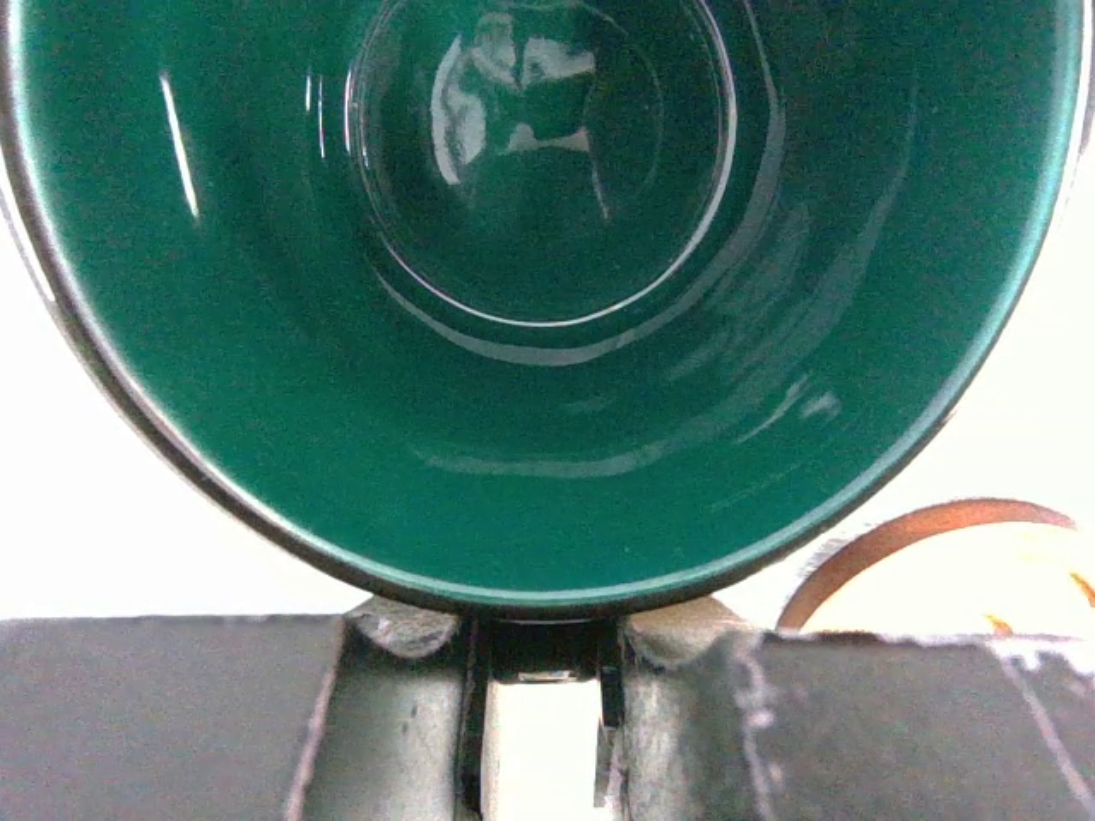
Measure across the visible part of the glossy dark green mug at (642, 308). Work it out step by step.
Actual size: about 10.6 cm
Edges: (57, 308), (1008, 308)
Size in pixels = 1008 - 57 = 951 px
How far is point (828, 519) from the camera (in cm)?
7.9
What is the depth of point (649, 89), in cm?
14.1
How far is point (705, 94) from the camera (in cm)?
13.8
